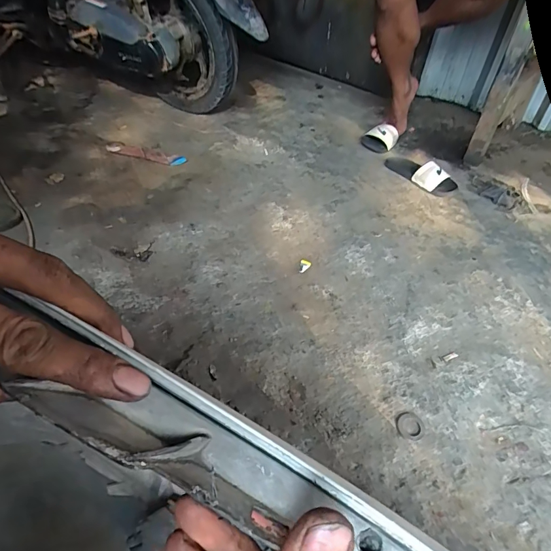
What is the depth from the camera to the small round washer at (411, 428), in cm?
65.4
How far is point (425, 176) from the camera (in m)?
1.208
